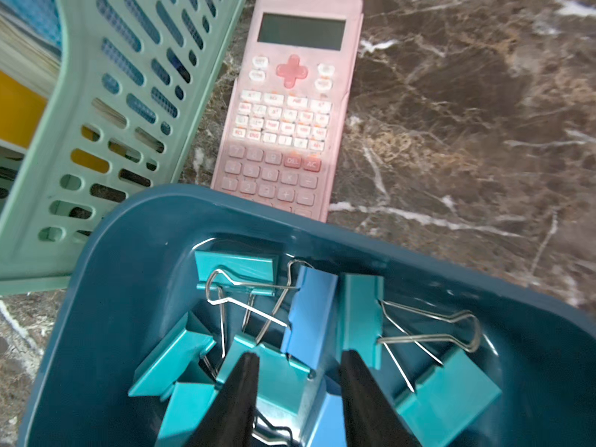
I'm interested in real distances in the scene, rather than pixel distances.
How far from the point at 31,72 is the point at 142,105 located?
0.047 meters

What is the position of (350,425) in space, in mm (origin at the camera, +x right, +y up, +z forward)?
(17, -59, 79)

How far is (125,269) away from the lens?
0.449 ft

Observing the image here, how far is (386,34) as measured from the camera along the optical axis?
0.185 meters

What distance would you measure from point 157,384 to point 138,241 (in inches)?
3.33

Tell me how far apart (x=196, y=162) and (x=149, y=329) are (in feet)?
0.371

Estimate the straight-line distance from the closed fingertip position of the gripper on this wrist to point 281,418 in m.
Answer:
0.089

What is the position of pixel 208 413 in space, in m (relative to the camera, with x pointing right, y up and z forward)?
(-0.024, -0.047, 0.066)

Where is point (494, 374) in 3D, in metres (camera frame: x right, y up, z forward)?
(0.117, -0.084, 0.150)

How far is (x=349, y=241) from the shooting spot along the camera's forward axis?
0.105m

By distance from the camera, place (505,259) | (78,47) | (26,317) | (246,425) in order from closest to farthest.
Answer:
(246,425) < (78,47) < (505,259) < (26,317)

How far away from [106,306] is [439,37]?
267 millimetres

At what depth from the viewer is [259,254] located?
0.161m

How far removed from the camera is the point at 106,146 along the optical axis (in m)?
0.129

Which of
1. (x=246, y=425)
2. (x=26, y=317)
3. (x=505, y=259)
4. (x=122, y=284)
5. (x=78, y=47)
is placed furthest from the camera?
(x=26, y=317)

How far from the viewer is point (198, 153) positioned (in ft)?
0.618

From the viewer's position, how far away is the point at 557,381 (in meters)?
0.124

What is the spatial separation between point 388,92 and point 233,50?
0.399 feet

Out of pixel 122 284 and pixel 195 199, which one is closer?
pixel 195 199

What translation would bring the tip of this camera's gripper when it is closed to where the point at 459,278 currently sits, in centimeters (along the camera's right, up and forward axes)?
(6.4, 3.1, 0.4)

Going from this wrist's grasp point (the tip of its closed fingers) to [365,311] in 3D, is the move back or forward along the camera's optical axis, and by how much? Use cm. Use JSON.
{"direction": "forward", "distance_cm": 5.4}

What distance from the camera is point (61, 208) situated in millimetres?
117

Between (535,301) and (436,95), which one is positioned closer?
(535,301)

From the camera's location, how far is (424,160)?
0.564 feet

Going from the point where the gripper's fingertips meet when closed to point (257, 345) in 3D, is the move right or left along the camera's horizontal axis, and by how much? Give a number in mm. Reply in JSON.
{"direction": "left", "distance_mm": 25}

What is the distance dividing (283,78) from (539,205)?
0.184 meters
